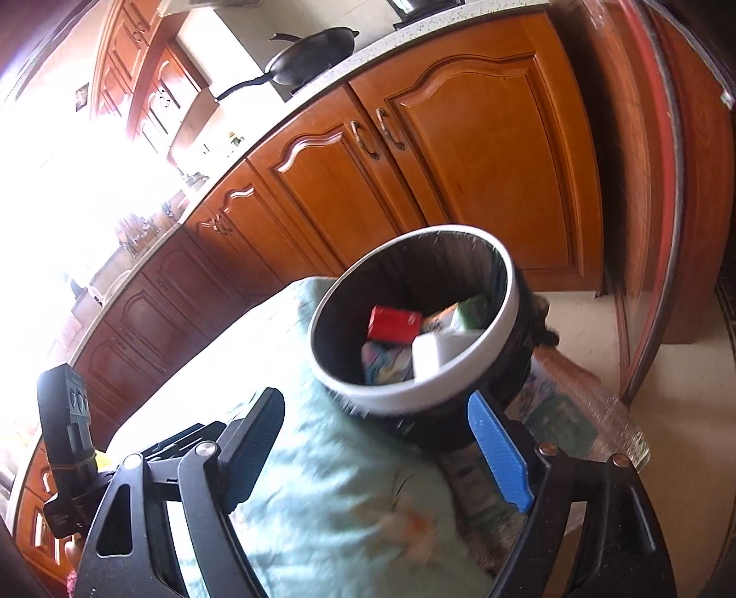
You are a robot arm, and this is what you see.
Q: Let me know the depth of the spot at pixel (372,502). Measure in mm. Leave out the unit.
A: 158
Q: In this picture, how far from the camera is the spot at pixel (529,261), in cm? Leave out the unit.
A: 62.6
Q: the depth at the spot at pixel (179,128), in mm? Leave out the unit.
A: 1021
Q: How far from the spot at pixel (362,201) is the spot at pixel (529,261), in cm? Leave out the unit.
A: 45.9
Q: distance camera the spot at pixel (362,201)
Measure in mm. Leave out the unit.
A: 706
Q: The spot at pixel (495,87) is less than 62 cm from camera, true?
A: Yes
